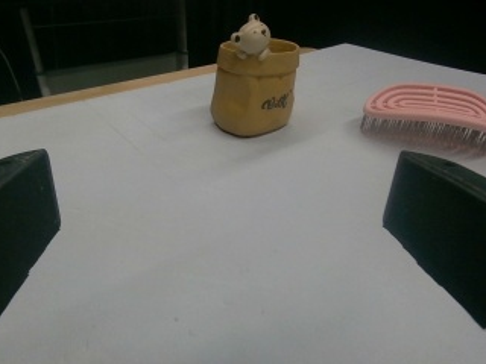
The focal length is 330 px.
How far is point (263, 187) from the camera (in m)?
0.255
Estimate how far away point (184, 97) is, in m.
0.416
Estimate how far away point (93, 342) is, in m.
0.153
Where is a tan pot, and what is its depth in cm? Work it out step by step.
Pixel: (254, 85)
Edge pixels: (215, 82), (292, 92)
Size in the image = sqrt((292 - 215)^2 + (92 - 82)^2) = 78 px
Actual size: about 7.5 cm
Distance from the camera = focal length * actual size / size in the image = 330 * 7.5 / 78 = 31.7 cm
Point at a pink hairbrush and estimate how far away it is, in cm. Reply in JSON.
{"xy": [441, 114], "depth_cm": 28.9}
